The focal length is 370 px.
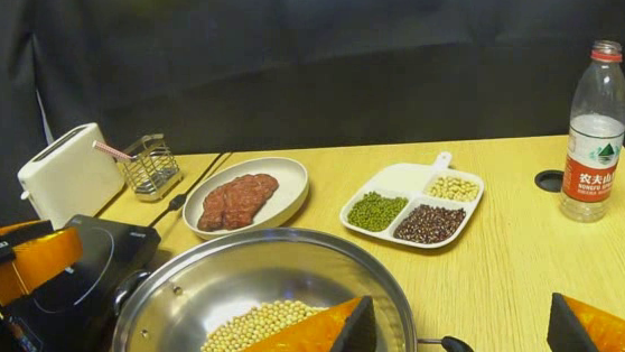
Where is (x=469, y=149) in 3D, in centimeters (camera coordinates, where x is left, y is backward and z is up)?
(-25.7, -54.7, 4.9)

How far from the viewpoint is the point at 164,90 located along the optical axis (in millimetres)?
794

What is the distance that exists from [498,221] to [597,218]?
0.120 metres

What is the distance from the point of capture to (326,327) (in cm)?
12.8

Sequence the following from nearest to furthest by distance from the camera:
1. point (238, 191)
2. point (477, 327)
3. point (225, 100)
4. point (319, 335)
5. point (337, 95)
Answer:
point (319, 335)
point (477, 327)
point (238, 191)
point (337, 95)
point (225, 100)

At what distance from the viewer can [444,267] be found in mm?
348

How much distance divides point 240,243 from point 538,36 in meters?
0.544

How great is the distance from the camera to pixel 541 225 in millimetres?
342

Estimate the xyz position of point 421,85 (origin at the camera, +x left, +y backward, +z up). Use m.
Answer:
(-0.180, -0.574, 0.175)

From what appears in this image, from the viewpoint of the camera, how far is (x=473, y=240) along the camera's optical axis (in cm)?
36.6

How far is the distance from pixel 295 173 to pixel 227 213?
0.141m

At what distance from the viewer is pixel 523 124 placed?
1.759ft

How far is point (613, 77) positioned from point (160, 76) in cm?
85.9

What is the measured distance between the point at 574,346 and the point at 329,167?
1.791ft

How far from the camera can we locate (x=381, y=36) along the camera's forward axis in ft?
1.821

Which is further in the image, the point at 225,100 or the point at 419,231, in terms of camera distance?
the point at 225,100

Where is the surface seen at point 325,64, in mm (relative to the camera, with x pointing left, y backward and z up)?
(-13, -621, 222)

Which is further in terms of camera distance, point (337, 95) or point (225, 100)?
point (225, 100)

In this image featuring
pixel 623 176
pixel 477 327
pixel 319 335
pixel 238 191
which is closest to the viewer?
pixel 319 335

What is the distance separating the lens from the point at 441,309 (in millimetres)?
300

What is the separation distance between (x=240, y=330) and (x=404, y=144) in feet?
1.492

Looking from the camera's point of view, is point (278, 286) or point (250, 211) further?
point (250, 211)

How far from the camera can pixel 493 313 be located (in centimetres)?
27.3
